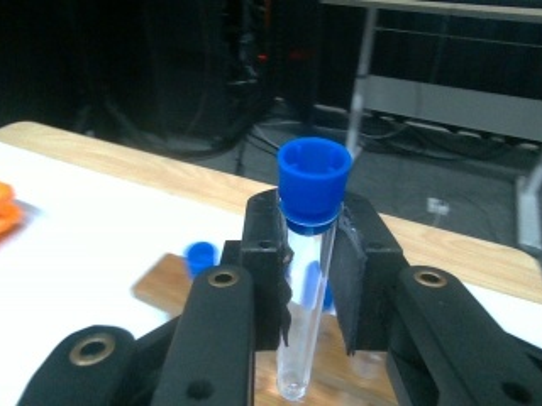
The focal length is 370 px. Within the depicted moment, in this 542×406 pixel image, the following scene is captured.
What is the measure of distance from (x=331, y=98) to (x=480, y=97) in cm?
88.0

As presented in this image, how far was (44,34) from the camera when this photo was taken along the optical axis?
4.408 feet

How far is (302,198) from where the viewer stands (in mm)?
68

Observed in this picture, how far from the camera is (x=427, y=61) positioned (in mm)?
1652

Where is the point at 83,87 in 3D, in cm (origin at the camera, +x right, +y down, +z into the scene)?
(-76.3, -47.3, 148.5)

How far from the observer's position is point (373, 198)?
4.950ft

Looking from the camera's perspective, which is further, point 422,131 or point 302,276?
point 422,131

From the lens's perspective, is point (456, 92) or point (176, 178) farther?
point (456, 92)

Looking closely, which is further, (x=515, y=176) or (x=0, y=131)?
(x=515, y=176)

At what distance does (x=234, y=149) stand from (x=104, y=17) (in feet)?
2.555

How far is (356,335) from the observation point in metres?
0.081

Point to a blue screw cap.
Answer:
(314, 181)

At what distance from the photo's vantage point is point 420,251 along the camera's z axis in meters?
0.394

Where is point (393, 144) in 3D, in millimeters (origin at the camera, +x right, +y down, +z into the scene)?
(627, -299, 1885)

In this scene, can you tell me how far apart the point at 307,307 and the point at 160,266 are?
0.521 feet

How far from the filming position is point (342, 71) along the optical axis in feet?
6.663

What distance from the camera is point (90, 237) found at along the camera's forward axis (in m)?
0.373

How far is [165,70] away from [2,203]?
48.56 inches
